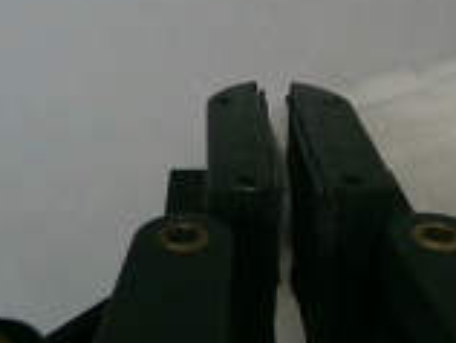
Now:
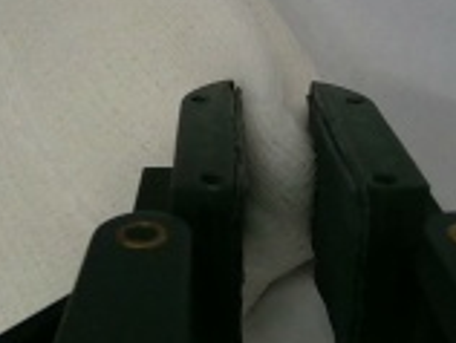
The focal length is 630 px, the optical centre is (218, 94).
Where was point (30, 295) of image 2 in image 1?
hidden
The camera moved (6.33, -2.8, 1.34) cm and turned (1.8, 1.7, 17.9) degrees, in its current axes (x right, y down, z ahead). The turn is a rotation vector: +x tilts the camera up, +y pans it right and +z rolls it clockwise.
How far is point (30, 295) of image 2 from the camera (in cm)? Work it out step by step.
Same point in image 1: hidden, so can't triangulate
Depth ≈ 9.9 cm
